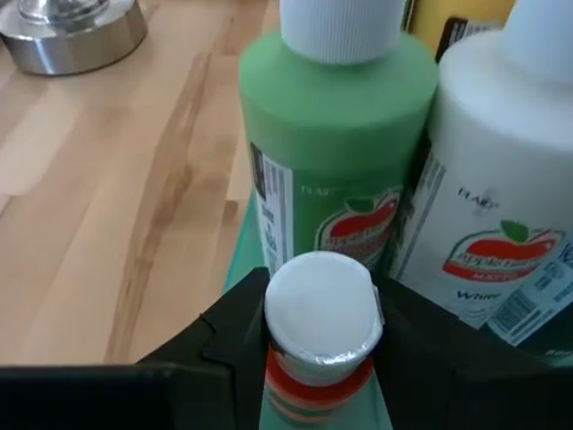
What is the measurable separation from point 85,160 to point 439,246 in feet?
0.820

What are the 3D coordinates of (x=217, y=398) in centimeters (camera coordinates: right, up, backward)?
(-1.0, -2.6, -5.3)

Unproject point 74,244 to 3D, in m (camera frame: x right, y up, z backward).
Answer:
(-0.127, -0.017, -0.228)

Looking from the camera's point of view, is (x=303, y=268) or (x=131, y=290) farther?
(x=131, y=290)

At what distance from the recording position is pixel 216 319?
74 mm

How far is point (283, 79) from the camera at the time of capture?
0.086m

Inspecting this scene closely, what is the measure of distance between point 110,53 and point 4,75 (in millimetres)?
99

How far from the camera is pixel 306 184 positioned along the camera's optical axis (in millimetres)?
99

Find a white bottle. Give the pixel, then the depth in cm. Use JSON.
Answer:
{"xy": [541, 179], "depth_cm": 8.5}

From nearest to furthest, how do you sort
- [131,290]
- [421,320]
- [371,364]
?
[421,320]
[371,364]
[131,290]

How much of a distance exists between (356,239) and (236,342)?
0.196 feet

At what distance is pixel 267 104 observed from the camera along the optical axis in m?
0.088

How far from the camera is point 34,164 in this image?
0.888 feet

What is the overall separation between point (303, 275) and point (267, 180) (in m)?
0.030

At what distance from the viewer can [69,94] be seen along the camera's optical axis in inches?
12.62

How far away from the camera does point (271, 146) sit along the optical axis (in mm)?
95

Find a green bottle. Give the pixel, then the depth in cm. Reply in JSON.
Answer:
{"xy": [339, 155], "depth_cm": 9.0}

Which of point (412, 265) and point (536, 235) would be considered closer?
point (536, 235)

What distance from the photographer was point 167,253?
0.223 m
